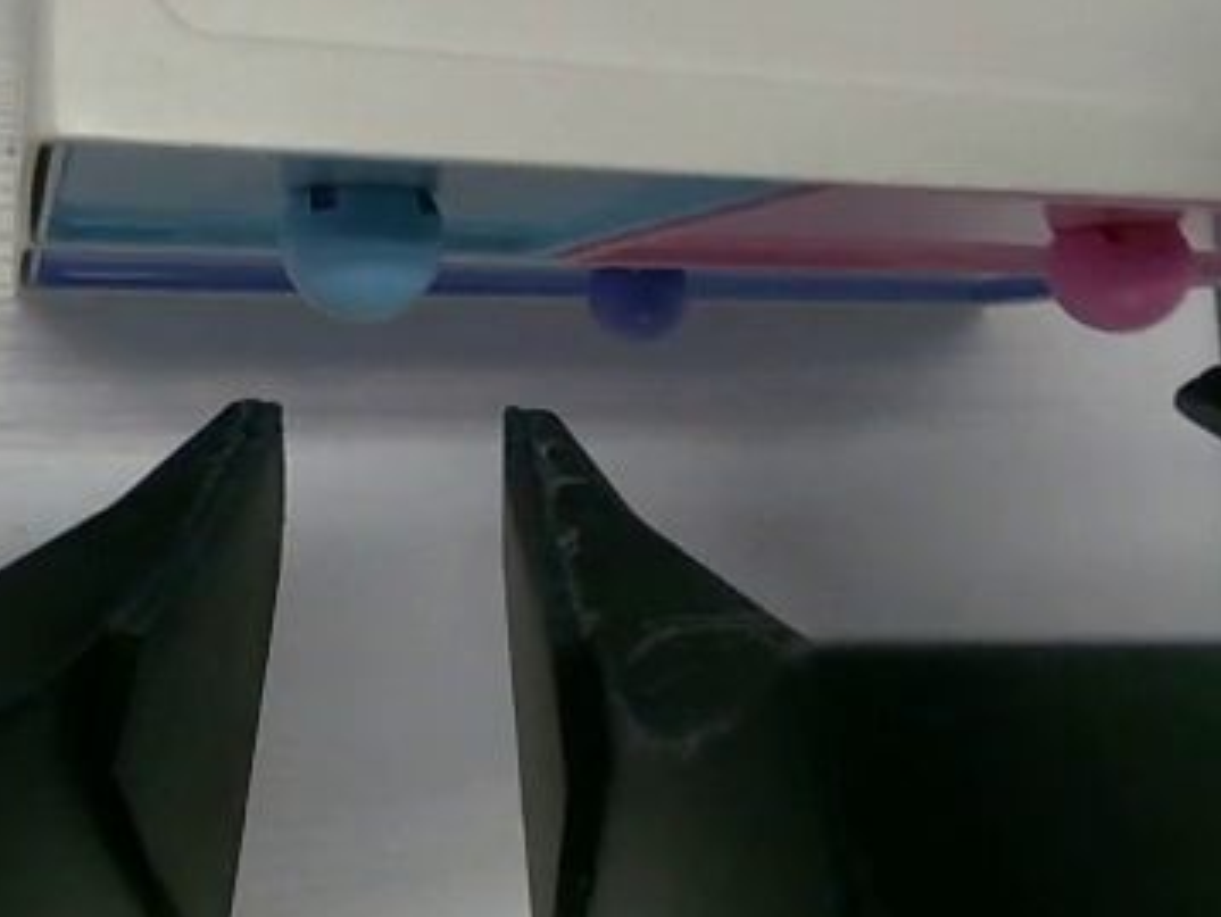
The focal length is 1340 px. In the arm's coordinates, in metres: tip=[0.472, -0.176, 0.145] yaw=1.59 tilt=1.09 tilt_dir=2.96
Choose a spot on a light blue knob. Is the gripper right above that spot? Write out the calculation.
Light blue knob: pixel (363, 243)
Going straight down, the gripper lands at: (195, 466)
Error right in the image ≈ -0.004 m
Error up in the image ≈ 0.021 m
Image right, in the arm's axes = (cos(yaw), sin(yaw)) = (cos(1.59), sin(1.59)) = (-0.019, 1.000)
Image up, in the arm's axes = (-sin(yaw), cos(yaw)) = (-1.000, -0.019)
Move = error right × image right + error up × image up = -0.004 × (-0.019, 1.000) + 0.021 × (-1.000, -0.019) = (-0.021, -0.004) m
Goal = tip + move = (0.472, -0.176) + (-0.021, -0.004) = (0.451, -0.180) m
Distance to move = √((-0.021)² + (-0.004)²) = 0.021 m
Lined up (within 0.02 m)? 0.021 ≥ 0.02, so no
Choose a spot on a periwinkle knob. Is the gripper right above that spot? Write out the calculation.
Periwinkle knob: pixel (636, 298)
Going straight down, the gripper lands at: (195, 466)
Error right in the image ≈ 0.072 m
Error up in the image ≈ 0.031 m
Image right, in the arm's axes = (cos(yaw), sin(yaw)) = (cos(1.59), sin(1.59)) = (-0.019, 1.000)
Image up, in the arm's axes = (-sin(yaw), cos(yaw)) = (-1.000, -0.019)
Move = error right × image right + error up × image up = 0.072 × (-0.019, 1.000) + 0.031 × (-1.000, -0.019) = (-0.032, 0.071) m
Goal = tip + move = (0.472, -0.176) + (-0.032, 0.071) = (0.440, -0.105) m
Distance to move = √((-0.032)² + 0.071²) = 0.078 m
Lined up (within 0.02 m)? 0.078 ≥ 0.02, so no
